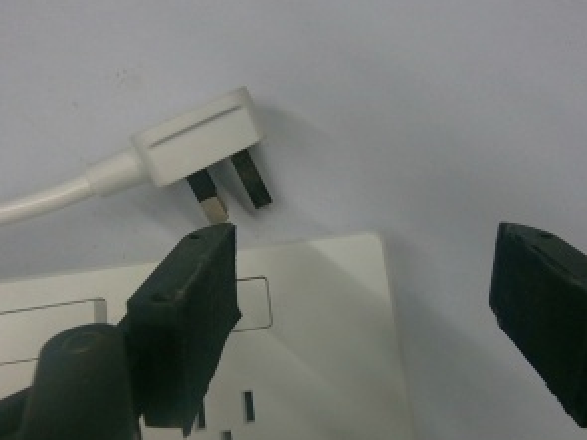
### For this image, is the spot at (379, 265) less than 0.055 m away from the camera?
No

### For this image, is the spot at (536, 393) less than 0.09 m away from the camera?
No

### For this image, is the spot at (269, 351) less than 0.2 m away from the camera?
Yes

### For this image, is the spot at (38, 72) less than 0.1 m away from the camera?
No

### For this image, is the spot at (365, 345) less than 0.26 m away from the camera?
Yes

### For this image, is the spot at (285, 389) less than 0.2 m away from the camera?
Yes

